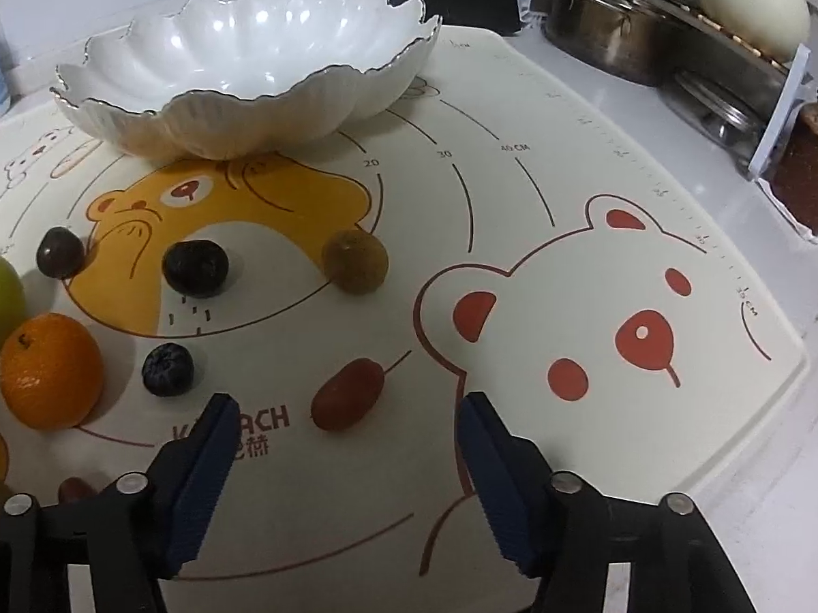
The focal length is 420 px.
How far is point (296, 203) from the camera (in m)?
0.222
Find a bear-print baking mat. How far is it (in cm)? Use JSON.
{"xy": [615, 434], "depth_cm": 13.7}
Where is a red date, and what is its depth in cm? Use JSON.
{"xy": [347, 393], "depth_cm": 15.0}
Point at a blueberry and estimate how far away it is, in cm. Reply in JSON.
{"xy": [168, 369], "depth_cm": 14.3}
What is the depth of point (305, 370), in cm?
16.0
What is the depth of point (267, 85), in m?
0.319
